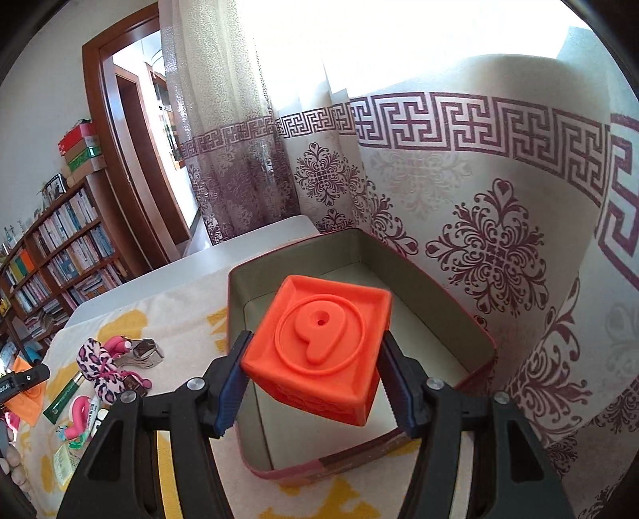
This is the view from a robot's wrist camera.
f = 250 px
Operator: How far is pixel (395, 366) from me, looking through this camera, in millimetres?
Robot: roughly 84 millimetres
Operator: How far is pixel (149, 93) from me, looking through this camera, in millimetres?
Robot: roughly 1736 millimetres
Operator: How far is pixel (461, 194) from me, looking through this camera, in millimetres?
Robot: roughly 175 millimetres
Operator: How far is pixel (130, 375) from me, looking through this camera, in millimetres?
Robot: roughly 223 millimetres
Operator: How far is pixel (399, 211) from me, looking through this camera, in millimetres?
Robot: roughly 215 millimetres
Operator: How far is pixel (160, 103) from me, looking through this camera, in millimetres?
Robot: roughly 2386 millimetres
